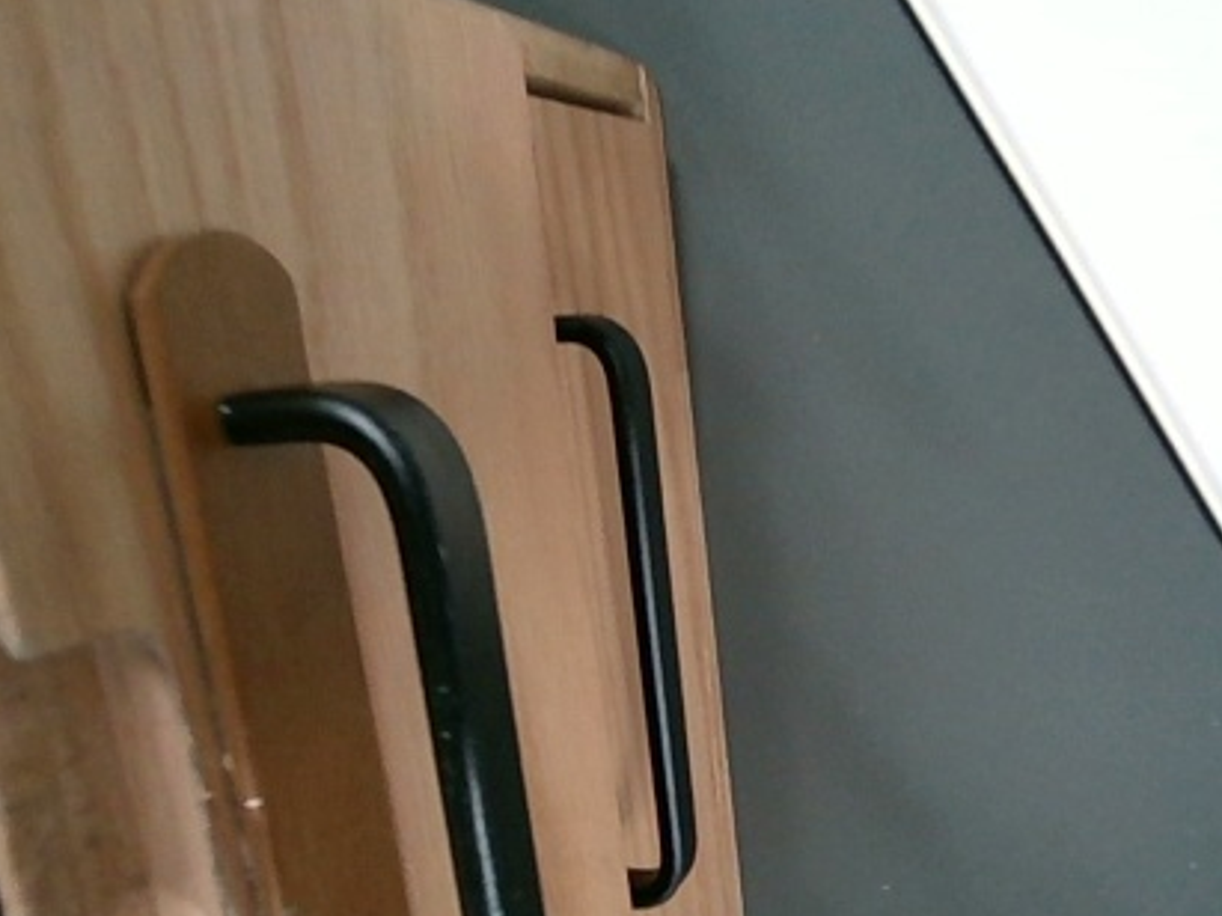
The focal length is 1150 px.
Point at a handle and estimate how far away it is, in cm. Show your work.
Pixel: (634, 414)
Endpoints: (598, 317), (674, 892)
Apparent span = sqrt((674 - 598)^2 + (892 - 317)^2) = 580 px
True span ≈ 16.1 cm
Depth = focal length * true span / apparent span = 1150 * 16.1 / 580 = 31.9 cm
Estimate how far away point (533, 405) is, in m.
0.269
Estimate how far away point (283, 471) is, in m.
0.170
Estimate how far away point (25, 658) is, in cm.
14.2
